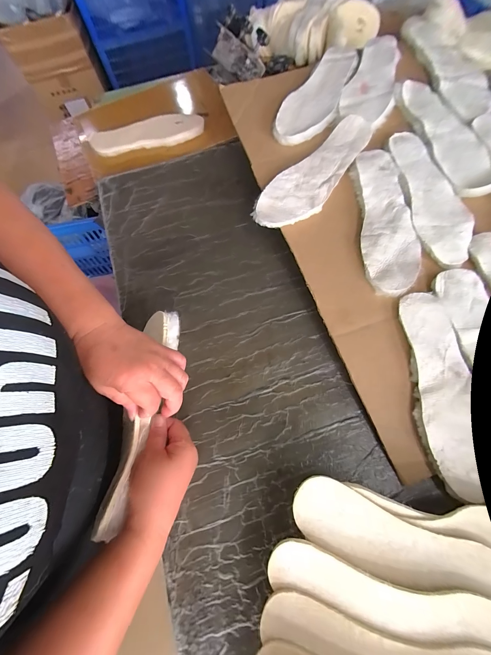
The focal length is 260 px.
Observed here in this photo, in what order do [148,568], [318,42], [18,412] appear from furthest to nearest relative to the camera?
1. [318,42]
2. [148,568]
3. [18,412]

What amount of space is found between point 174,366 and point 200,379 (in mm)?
96

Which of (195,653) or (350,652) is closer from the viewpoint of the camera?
(350,652)

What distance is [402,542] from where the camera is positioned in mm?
267

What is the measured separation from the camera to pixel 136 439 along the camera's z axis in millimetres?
301

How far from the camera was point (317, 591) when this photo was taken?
254 mm

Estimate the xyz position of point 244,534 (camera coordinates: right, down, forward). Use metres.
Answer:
(-0.001, 0.257, 0.322)

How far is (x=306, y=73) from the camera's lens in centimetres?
54.9

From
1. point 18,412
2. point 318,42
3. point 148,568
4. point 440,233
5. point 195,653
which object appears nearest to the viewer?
point 18,412

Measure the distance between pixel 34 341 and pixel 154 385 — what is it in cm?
12.7

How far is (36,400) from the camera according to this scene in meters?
0.17

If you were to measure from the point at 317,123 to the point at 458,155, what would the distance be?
0.26m

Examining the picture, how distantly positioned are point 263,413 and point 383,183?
446 mm

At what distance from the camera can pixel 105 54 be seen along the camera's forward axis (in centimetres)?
173.5

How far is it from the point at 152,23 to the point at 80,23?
46.2 centimetres

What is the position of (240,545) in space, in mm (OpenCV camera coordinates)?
(-7, 268, 317)

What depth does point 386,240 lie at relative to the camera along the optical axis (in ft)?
1.39

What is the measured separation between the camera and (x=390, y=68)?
1.713 feet

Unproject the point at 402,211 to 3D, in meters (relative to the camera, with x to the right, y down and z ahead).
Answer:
(0.267, -0.196, 0.438)

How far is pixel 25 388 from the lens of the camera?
169mm

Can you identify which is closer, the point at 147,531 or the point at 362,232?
the point at 147,531

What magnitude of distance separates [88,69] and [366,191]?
230.2 cm

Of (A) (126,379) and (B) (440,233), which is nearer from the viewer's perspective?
(A) (126,379)
